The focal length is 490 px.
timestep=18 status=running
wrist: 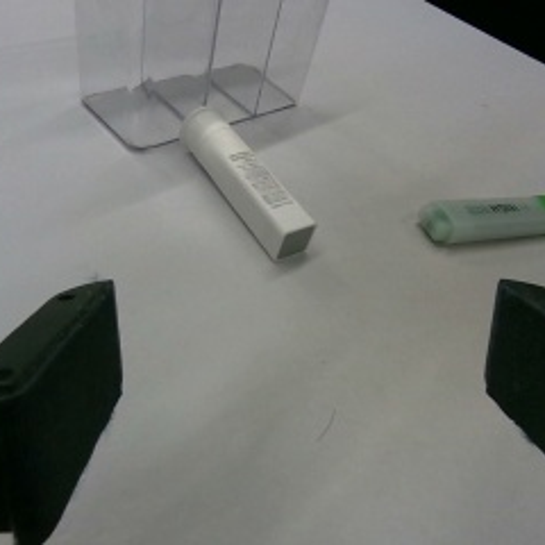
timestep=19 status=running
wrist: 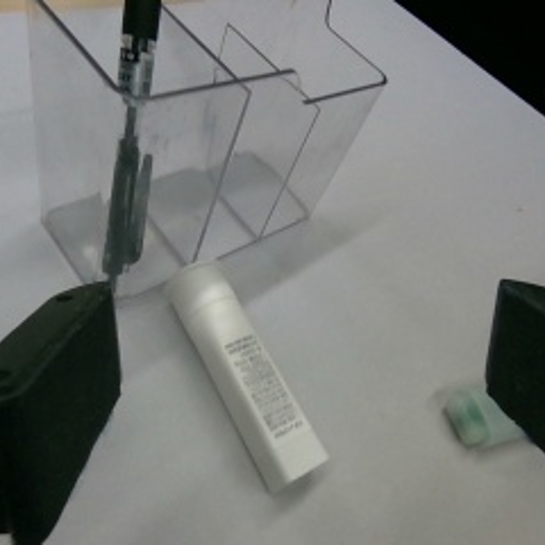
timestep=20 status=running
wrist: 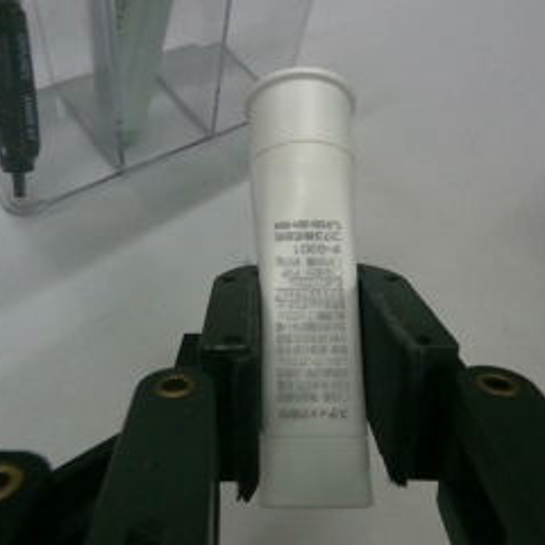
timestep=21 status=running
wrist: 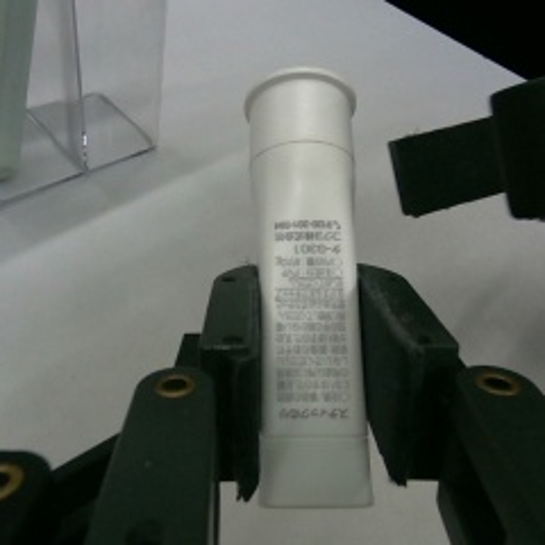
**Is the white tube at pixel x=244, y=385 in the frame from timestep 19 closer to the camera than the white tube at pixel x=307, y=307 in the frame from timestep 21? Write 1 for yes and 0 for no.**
0

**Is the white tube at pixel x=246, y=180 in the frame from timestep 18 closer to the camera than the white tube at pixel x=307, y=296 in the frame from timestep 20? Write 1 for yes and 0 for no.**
0

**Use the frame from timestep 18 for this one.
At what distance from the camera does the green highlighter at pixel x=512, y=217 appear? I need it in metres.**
0.266

